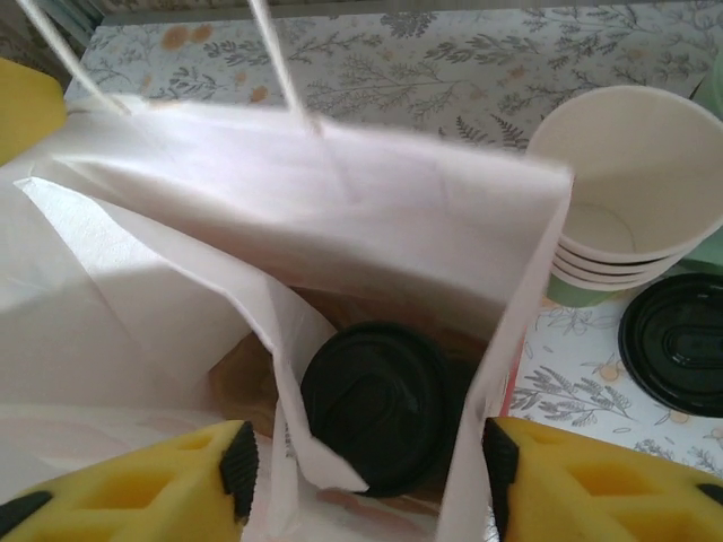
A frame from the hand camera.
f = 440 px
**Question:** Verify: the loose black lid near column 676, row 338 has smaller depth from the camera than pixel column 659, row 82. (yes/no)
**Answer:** yes

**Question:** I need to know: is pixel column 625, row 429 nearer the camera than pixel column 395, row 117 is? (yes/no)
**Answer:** yes

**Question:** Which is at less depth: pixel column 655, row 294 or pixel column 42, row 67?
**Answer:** pixel column 655, row 294

